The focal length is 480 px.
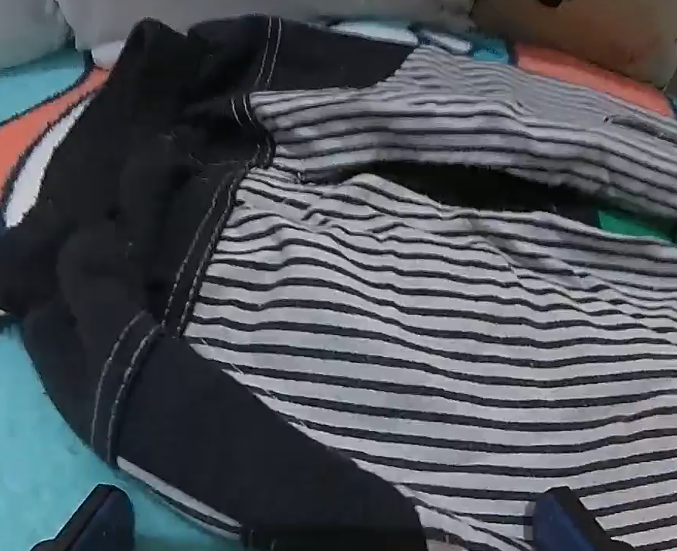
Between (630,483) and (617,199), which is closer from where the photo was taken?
(630,483)

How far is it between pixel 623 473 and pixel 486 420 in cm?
4.1

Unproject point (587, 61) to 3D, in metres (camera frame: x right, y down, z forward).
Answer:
(0.185, -0.169, 0.299)

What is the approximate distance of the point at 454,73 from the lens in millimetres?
221

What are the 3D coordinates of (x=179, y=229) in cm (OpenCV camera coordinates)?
(-4.8, -1.5, 14.0)

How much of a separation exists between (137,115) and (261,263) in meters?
0.099

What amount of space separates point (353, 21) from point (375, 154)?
178 millimetres

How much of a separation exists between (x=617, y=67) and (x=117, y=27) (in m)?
0.350

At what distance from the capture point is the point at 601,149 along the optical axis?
0.530 ft

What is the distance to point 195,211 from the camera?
0.478ft

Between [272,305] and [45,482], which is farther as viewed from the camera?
[272,305]

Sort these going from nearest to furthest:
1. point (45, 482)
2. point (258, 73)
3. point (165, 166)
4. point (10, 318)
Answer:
point (45, 482), point (10, 318), point (165, 166), point (258, 73)

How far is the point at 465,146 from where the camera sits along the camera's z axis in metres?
0.166

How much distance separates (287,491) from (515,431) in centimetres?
6.0

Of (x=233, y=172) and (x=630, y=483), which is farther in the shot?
(x=233, y=172)

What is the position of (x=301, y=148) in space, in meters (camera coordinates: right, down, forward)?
(-0.014, -0.047, 0.172)

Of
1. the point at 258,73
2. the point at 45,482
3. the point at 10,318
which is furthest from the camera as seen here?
the point at 258,73

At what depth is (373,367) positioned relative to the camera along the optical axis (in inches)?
4.61

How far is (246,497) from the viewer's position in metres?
0.085

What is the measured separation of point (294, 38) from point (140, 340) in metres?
0.183

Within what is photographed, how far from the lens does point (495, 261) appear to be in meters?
0.147

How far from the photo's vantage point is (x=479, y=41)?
0.948 ft

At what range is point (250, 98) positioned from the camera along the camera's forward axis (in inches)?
6.80
